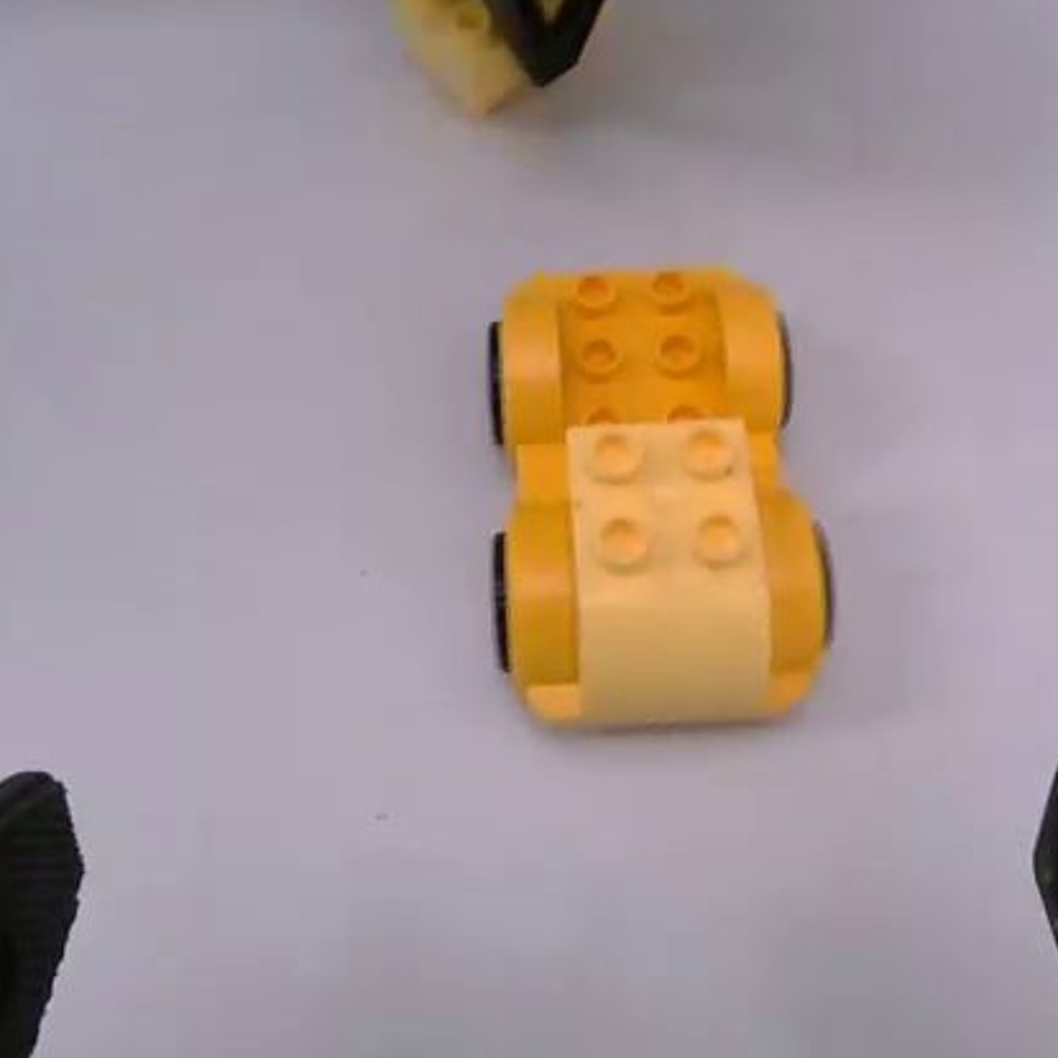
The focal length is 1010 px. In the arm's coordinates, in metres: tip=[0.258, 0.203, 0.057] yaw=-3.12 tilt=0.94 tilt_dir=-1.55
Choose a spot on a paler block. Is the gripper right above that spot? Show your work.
Paler block: at (670, 601)
Spot straight below the gripper: (560, 902)
Gap right in the image ≈ 0.019 m
Gap up in the image ≈ 0.043 m
Image right, in the arm's axes = (cos(yaw), sin(yaw)) = (cos(-3.12), sin(-3.12)) = (-1.000, -0.022)
Image up, in the arm's axes = (-sin(yaw), cos(yaw)) = (0.022, -1.000)
Move = gap right · image right + gap up · image up = 0.019 · (-1.000, -0.022) + 0.043 · (0.022, -1.000) = (-0.018, -0.043) m
Target = tip + move = (0.258, 0.203) + (-0.018, -0.043) = (0.240, 0.160) m
Distance to move = √((-0.018)² + (-0.043)²) = 0.047 m
Lined up (within 0.02 m)? 0.047 ≥ 0.02, so no
